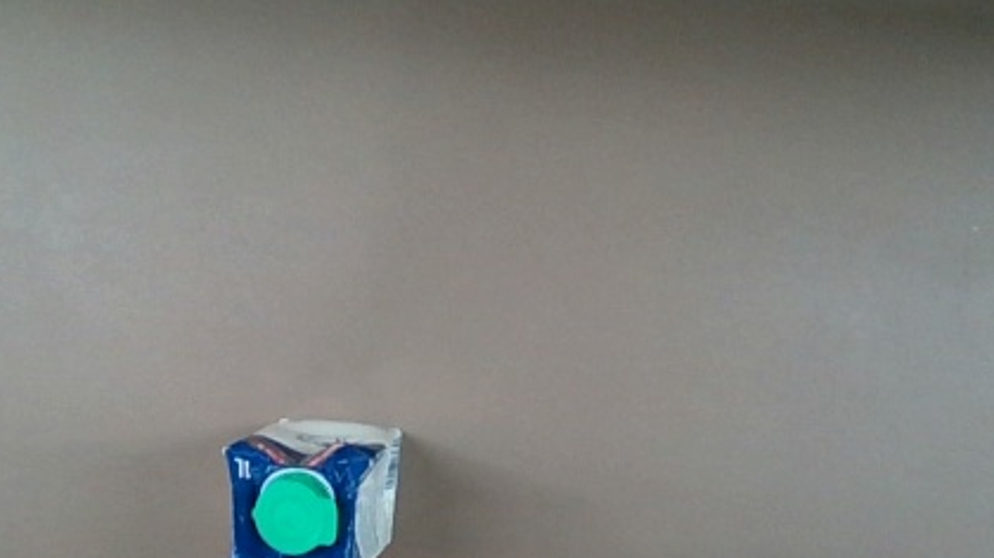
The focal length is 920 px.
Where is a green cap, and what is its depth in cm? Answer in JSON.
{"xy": [294, 511], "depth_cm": 36.6}
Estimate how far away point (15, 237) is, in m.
0.569
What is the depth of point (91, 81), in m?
0.563
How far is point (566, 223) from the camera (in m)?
0.554
